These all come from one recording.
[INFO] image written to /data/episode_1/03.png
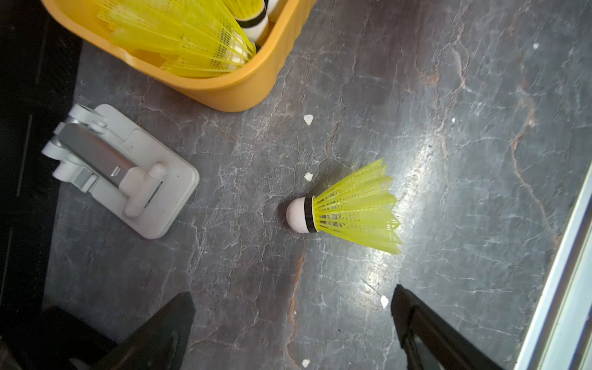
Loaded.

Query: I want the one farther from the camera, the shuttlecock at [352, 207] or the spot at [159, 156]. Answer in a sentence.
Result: The more distant is the spot at [159, 156].
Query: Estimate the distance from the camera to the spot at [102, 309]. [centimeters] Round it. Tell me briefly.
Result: Somewhere near 18 cm.
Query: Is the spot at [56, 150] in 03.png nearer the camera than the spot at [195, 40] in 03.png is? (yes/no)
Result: No
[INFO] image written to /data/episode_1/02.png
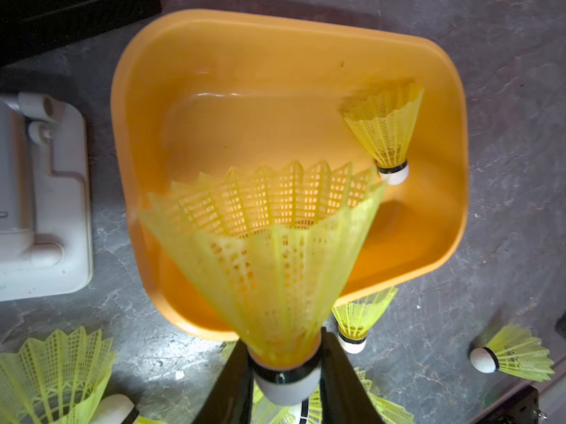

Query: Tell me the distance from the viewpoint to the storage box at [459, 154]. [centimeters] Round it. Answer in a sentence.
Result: It's roughly 20 cm from the lens.
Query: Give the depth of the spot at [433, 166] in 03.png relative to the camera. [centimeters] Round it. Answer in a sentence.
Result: The spot at [433, 166] in 03.png sits about 18 cm away.
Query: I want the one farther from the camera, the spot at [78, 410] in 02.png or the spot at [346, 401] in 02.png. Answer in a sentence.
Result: It's the spot at [78, 410] in 02.png.
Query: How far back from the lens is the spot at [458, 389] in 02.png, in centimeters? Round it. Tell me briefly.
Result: Roughly 32 cm from the viewpoint.
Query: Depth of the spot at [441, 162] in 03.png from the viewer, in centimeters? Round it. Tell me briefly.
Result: Around 18 cm.
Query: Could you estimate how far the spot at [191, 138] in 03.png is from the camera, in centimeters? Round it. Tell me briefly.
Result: About 19 cm.
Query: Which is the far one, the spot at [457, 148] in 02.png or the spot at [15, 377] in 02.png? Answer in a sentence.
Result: The spot at [457, 148] in 02.png is deeper.
